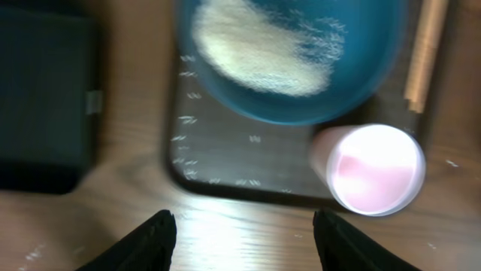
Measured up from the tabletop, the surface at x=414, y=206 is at 0.0 centimetres.
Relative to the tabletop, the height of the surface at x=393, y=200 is 8.0 centimetres.
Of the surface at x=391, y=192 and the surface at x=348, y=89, the surface at x=348, y=89 is lower.
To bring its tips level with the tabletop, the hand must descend 18.2 centimetres.
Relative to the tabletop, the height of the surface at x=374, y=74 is 4.6 centimetres.
